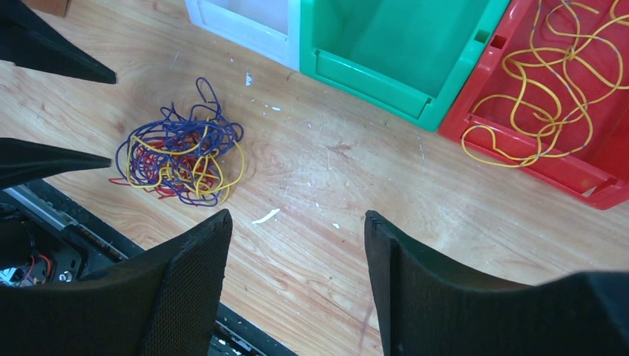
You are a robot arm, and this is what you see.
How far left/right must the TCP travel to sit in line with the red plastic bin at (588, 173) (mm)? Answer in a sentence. The left/right gap between the gripper fingers and the red plastic bin at (588, 173) measures 182 mm to the right.
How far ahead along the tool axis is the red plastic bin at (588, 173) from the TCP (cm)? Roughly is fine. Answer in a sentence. Ignoring sideways offset, the red plastic bin at (588, 173) is ahead of the fingertips along the gripper's axis by 5 cm.
